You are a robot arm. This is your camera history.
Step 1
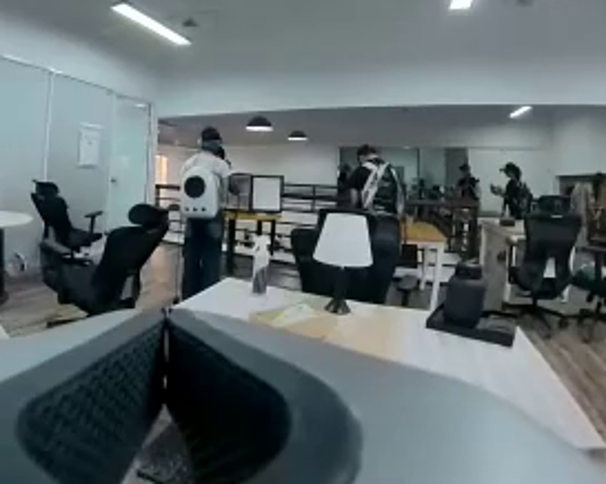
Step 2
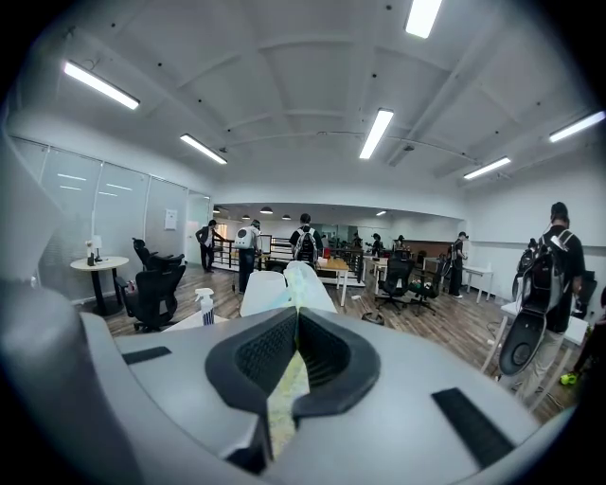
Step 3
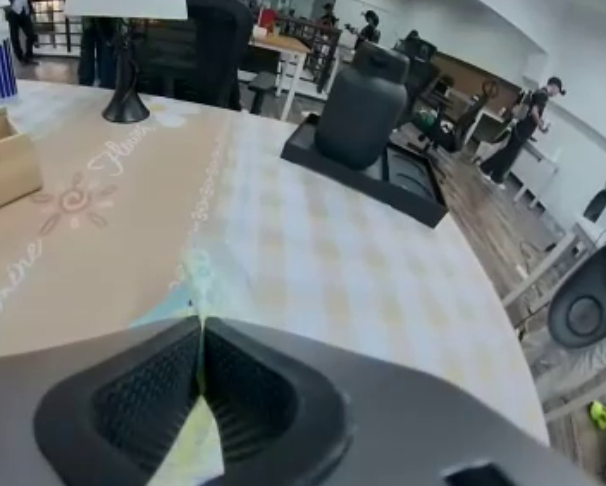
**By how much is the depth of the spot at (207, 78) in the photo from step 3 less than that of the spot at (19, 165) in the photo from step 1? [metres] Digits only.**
2.00

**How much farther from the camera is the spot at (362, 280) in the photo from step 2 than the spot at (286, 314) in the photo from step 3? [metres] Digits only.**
3.69

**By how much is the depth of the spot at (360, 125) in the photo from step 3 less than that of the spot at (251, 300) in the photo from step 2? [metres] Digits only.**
0.08

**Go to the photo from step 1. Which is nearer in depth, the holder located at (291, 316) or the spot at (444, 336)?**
holder located at (291, 316)

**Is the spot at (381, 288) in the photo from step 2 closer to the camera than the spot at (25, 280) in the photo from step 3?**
No

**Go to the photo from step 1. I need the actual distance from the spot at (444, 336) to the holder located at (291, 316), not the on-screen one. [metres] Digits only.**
0.55

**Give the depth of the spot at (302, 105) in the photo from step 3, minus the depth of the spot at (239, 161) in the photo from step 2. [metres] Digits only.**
-1.02

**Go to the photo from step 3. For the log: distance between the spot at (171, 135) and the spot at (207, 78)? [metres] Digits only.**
0.36

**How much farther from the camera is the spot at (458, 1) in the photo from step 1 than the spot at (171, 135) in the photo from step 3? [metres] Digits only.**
2.20

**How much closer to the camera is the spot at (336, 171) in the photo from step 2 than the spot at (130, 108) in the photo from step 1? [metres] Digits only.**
0.56

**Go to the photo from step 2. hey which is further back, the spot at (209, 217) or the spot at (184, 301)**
spot at (209, 217)

